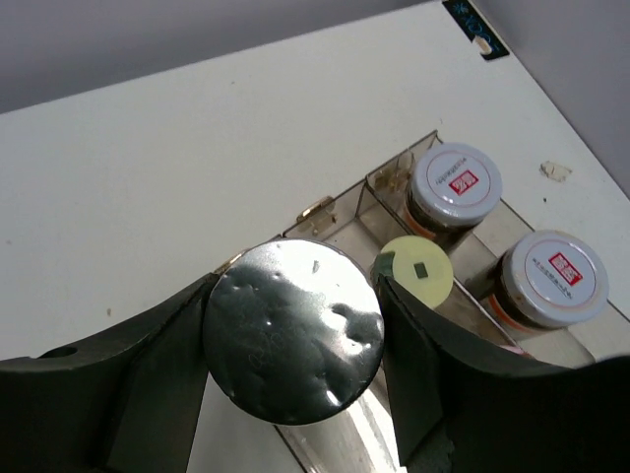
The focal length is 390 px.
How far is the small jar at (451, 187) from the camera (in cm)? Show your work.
True span: about 7.2 cm
Edges: (413, 228), (484, 154)
Span in pixels = sqrt((484 - 413)^2 + (228 - 154)^2) = 103 px
Depth = focal length * true span / span in pixels = 390 * 7.2 / 103 = 27.3 cm
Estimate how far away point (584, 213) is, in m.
0.367
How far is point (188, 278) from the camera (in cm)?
33.6
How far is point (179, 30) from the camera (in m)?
0.430
